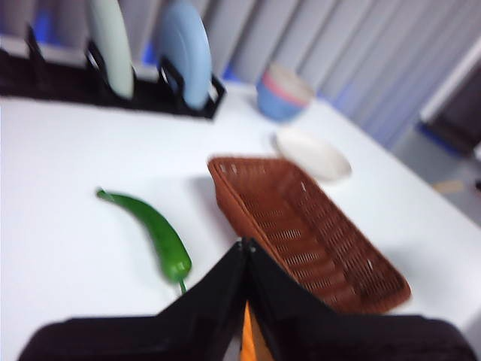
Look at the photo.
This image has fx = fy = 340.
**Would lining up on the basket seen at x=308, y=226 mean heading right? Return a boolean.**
True

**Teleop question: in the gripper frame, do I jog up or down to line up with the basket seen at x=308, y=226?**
Down.

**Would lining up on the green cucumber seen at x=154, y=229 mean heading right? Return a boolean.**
False

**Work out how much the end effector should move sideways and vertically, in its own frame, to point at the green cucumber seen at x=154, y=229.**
10.7 cm to the left, 12.2 cm down.

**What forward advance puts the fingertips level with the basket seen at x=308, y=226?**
36.2 cm.

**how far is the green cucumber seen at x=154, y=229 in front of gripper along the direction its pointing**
23.9 cm.

